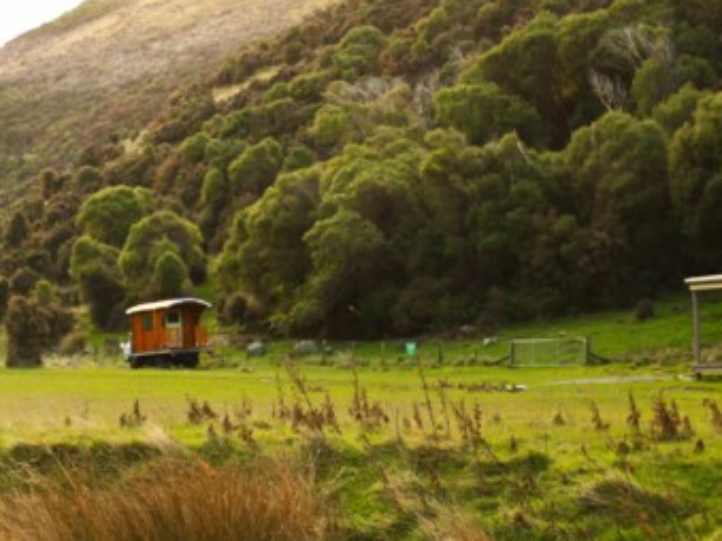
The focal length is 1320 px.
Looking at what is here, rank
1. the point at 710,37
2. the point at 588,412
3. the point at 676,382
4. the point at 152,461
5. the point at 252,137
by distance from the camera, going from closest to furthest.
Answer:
the point at 152,461 < the point at 588,412 < the point at 676,382 < the point at 710,37 < the point at 252,137

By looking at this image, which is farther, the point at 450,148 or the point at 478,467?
the point at 450,148

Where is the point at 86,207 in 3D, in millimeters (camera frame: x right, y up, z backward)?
(-13763, 3157, -65254)

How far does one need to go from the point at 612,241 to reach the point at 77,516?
38.3m

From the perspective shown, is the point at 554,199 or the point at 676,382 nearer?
the point at 676,382

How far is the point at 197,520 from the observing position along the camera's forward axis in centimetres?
706

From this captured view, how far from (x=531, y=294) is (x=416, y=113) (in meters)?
19.4

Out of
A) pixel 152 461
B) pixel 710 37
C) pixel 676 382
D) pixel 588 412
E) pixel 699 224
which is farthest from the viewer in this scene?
pixel 710 37

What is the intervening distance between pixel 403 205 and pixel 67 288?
23.0 meters

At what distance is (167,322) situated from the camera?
4113 centimetres

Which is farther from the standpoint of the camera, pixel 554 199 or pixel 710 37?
pixel 710 37

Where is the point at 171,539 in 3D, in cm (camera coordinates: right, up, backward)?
(-101, -144, -694)

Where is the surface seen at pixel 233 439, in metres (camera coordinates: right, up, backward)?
(-1.05, -1.38, -10.69)

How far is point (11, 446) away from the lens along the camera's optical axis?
35.5 feet

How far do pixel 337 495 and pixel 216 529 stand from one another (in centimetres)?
220

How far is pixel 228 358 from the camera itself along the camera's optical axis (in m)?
41.5

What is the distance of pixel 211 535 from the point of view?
278 inches

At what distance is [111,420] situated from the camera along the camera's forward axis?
1348cm

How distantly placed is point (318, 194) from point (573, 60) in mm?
13205

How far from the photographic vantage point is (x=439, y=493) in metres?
9.25

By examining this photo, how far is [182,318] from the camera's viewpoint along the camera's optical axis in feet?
133

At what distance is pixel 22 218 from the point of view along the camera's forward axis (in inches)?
2915

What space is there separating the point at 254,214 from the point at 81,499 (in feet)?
146
